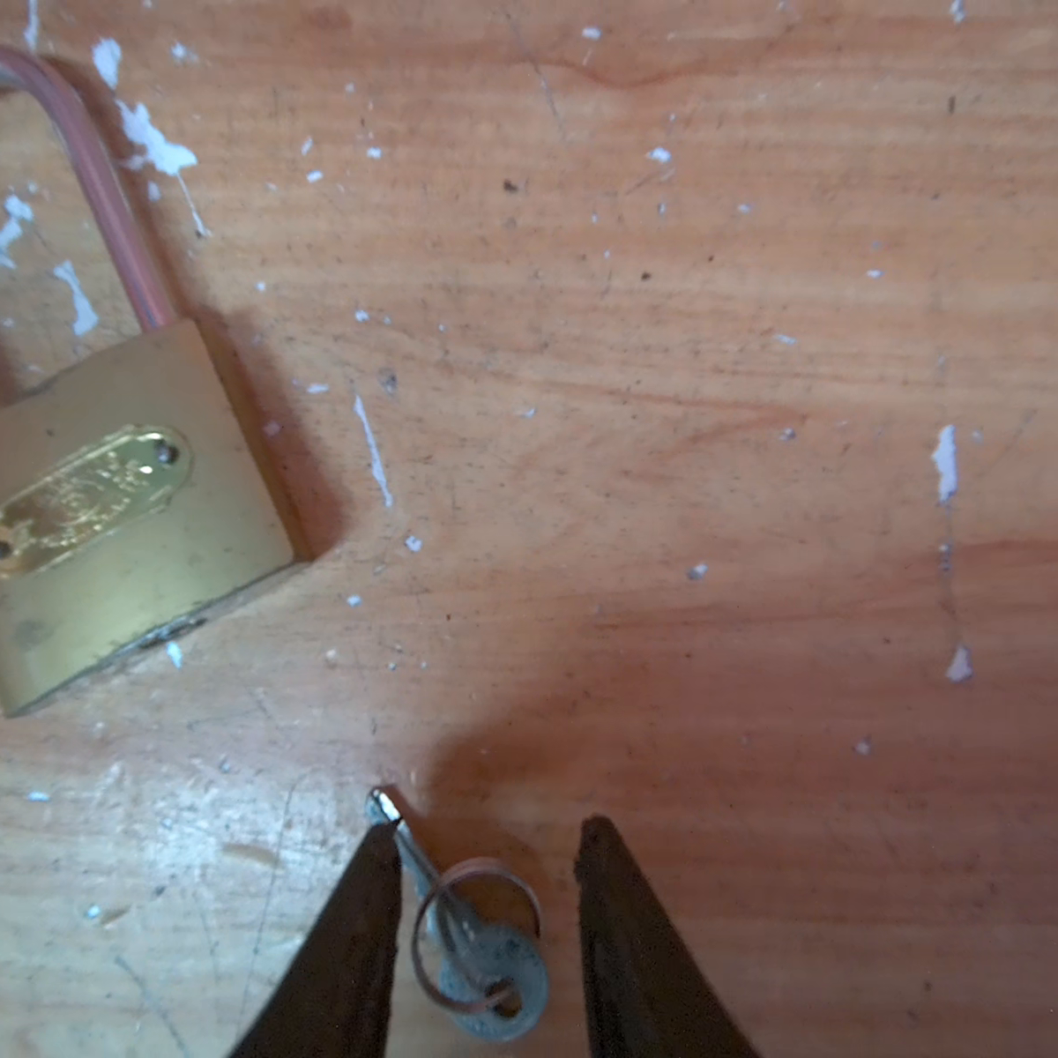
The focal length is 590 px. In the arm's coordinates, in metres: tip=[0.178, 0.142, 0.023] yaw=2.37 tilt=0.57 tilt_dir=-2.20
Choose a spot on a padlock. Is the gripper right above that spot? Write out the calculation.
Padlock: at (105, 514)
Where the gripper would land: (491, 816)
Offset right in the picture ≈ -0.063 m
Offset up in the picture ≈ 0.050 m
Picture right, in the arm's axes = (cos(yaw), sin(yaw)) = (cos(2.37), sin(2.37)) = (-0.717, 0.697)
Picture up, in the arm's axes = (-sin(yaw), cos(yaw)) = (-0.697, -0.717)
Move = offset right × picture right + offset up × picture up = -0.063 × (-0.717, 0.697) + 0.050 × (-0.697, -0.717) = (0.010, -0.080) m
Target = tip + move = (0.178, 0.142) + (0.010, -0.080) = (0.188, 0.062) m
Distance to move = √(0.010² + (-0.080)²) = 0.081 m
Lined up (within 0.02 m)? 0.081 ≥ 0.02, so no
